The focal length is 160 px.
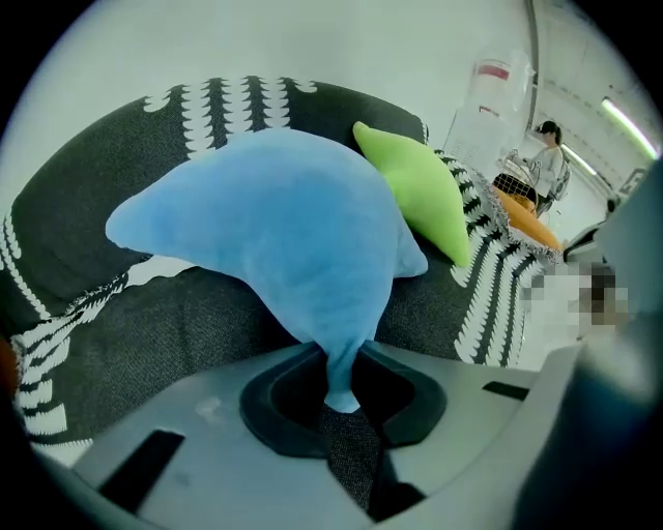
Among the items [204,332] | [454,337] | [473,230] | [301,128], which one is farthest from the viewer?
[473,230]

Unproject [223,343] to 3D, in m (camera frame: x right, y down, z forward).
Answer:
(-0.123, 0.085, 0.142)

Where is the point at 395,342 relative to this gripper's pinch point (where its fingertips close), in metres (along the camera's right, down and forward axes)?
(0.061, 0.034, 0.054)

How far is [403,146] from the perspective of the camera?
0.837ft

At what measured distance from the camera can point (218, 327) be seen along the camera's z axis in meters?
0.15

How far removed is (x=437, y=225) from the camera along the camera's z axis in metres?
0.27

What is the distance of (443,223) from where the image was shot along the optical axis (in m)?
0.26

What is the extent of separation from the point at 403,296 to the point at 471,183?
1.606ft

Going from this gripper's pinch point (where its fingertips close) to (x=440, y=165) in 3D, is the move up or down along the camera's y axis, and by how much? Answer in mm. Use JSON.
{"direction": "up", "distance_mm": 266}

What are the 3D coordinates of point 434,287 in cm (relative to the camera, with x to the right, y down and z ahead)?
(16.0, 3.4, 22.6)

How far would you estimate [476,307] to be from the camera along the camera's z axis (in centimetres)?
21.6

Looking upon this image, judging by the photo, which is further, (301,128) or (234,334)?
(301,128)

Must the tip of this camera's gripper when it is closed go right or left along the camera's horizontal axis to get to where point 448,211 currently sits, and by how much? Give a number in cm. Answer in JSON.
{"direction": "right", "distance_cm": 20.7}

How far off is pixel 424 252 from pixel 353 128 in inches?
12.10

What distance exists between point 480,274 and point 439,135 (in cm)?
74.8

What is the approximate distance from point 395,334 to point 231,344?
0.18 metres

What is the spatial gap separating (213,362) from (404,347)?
0.21 meters

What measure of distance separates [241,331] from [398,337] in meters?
0.18

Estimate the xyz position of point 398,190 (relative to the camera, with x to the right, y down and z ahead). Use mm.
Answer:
(99, -117, 222)

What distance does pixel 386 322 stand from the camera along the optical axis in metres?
0.18

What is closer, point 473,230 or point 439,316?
point 439,316

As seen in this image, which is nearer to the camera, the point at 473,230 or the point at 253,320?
the point at 253,320

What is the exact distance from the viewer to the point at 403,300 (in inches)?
7.90

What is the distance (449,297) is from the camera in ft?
0.72

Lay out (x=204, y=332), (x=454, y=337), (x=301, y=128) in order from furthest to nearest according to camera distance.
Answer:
(x=301, y=128) → (x=454, y=337) → (x=204, y=332)

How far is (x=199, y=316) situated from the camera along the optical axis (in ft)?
0.50

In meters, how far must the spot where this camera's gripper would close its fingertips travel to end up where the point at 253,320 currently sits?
0.11
